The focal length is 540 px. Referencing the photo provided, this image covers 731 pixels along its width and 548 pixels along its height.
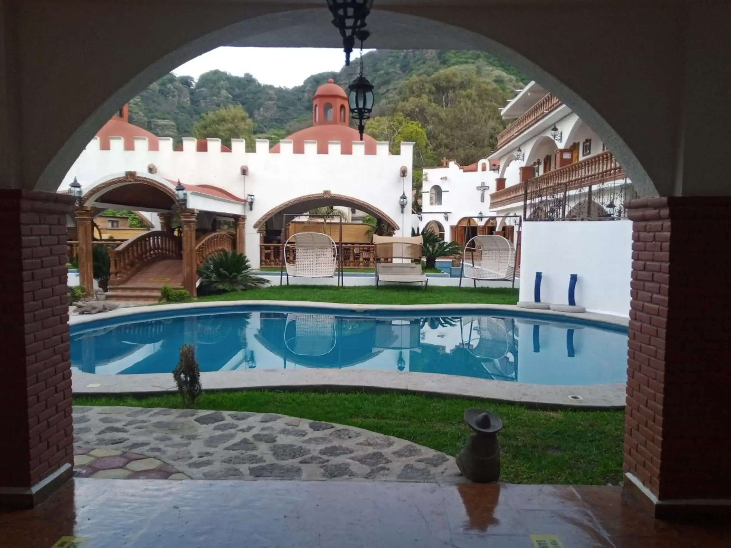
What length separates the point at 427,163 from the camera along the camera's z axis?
47589mm

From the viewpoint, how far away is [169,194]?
48.8ft

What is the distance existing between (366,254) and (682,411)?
20366 millimetres

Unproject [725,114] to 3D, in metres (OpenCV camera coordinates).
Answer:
(2.18, -0.97, 3.27)

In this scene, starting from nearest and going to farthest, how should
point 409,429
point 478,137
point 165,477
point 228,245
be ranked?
point 165,477
point 409,429
point 228,245
point 478,137

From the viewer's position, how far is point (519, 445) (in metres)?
4.73

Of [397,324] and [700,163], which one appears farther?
[397,324]

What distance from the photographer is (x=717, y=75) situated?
10.7 ft

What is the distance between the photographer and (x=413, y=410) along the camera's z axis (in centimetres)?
577

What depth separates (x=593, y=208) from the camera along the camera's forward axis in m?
16.6

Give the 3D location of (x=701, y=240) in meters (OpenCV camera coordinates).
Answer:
(2.04, -0.20, 3.27)

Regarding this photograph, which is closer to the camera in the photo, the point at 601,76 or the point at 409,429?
the point at 601,76

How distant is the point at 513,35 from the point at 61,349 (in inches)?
146

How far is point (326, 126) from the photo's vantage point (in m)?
24.9

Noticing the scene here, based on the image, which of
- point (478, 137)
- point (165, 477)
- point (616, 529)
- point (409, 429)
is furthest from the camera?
point (478, 137)

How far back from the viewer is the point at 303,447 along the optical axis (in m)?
4.73

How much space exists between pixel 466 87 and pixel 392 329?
44514mm

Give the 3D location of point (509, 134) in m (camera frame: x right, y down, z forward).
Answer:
(7.85, -7.57, 29.48)

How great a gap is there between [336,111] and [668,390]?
24946 mm

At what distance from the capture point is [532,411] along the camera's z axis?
5.79 meters

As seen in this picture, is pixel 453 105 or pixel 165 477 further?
pixel 453 105

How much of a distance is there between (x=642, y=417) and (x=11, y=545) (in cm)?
389

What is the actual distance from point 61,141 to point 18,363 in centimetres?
143
